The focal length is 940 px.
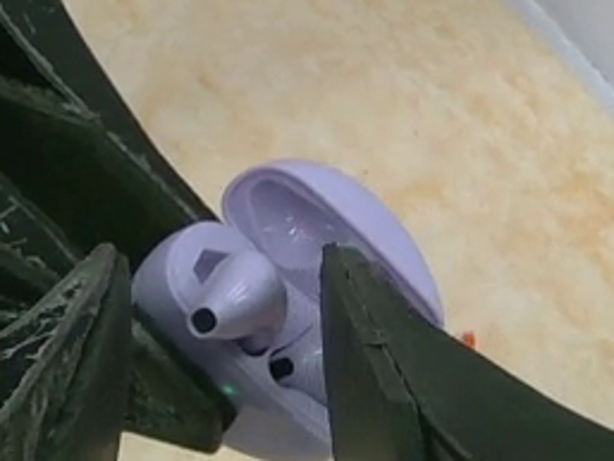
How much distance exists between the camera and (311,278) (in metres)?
0.159

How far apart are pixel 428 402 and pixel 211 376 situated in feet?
0.258

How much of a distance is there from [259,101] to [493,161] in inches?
6.82

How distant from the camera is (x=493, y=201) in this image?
62.9 centimetres

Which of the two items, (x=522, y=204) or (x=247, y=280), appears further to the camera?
(x=522, y=204)

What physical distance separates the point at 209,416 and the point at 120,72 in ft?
1.398

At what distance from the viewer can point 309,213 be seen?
0.160 metres

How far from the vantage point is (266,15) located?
0.637m

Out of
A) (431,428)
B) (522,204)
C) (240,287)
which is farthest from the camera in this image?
(522,204)

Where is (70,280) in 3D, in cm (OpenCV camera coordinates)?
(-3.2, 0.7, 12.5)

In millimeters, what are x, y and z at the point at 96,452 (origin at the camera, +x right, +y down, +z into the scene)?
(-25, 26, 113)

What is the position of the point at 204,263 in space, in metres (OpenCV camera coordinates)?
(-0.018, 0.005, 0.160)

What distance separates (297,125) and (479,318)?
16.2 centimetres

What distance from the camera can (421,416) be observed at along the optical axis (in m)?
0.084

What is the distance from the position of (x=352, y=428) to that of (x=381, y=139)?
51.2cm

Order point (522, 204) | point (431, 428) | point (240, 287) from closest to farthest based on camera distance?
point (431, 428) < point (240, 287) < point (522, 204)

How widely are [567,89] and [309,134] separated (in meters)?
0.253

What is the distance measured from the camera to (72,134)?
0.548 ft

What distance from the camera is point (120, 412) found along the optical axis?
0.445 feet

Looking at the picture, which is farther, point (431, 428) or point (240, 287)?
point (240, 287)

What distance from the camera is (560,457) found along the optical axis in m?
0.071

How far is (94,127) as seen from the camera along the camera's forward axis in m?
0.166

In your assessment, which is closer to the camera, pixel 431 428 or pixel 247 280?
pixel 431 428
